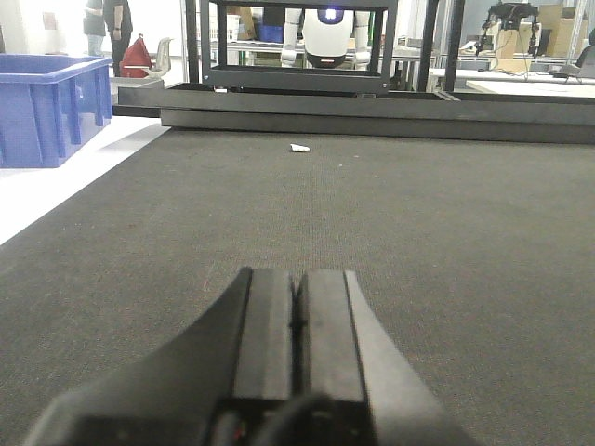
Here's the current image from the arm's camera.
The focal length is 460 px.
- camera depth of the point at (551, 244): 20 in
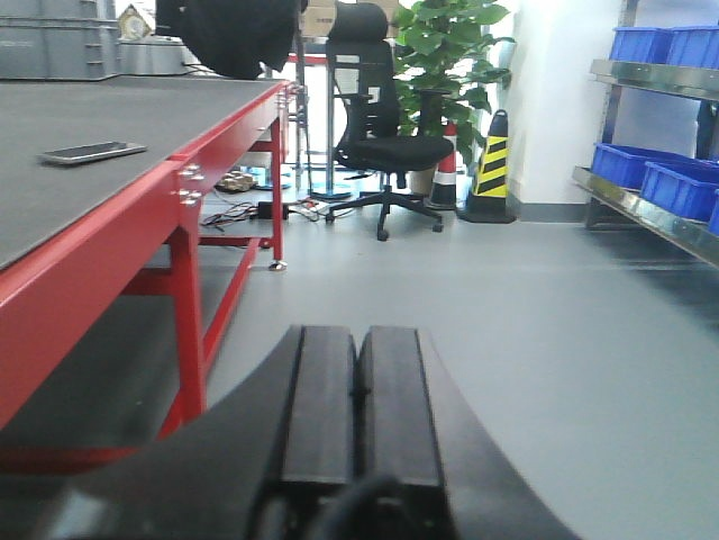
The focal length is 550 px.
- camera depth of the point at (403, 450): 3 in
